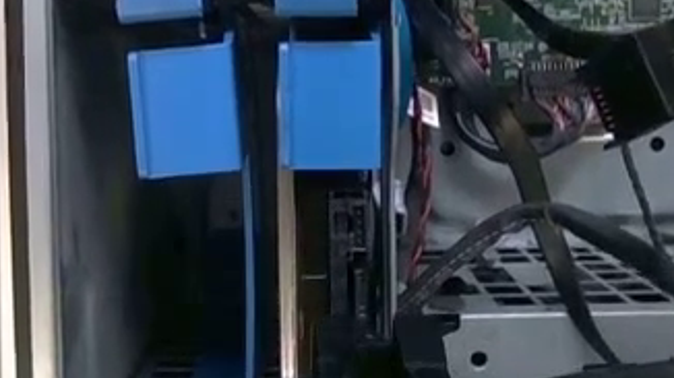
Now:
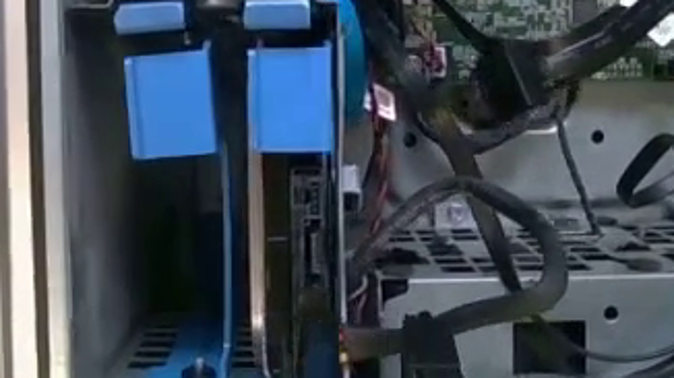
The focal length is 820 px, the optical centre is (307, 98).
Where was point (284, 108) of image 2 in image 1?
[322, 115]
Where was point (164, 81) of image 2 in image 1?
[176, 82]
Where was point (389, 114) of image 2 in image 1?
[433, 120]
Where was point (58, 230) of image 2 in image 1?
[45, 267]
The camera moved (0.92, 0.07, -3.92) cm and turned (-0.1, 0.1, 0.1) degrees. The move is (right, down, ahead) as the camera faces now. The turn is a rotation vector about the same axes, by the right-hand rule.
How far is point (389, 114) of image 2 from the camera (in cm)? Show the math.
In image 1: (433, 120)
Lens distortion: small
With the camera's turn undone = (433, 120) rotated by (0.1, -0.1, -0.1) degrees = (432, 118)
Disparity in x = 432 - 389 = 43 px
Pixels from centre = 432 - 307 = 125 px
Depth = (focal length * move right - pixels from centre * move ahead) / disparity = (820 * 0.92 - 125 * (-3.92)) / 43 = (754.4 - (-490)) / 43 = 1244.4 / 43 = 28.9 cm
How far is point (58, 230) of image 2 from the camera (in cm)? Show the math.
In image 1: (45, 267)
Lens distortion: small
With the camera's turn undone = (45, 267) rotated by (0.1, -0.1, -0.1) degrees = (44, 266)
Disparity in y = 266 - 230 = 36 px
Pixels from centre = 266 - 98 = 168 px
Depth = (focal length * move down - pixels from centre * move ahead) / disparity = (820 * 0.07 - 168 * (-3.92)) / 36 = (57.4 - (-658.56)) / 36 = 715.96 / 36 = 19.9 cm
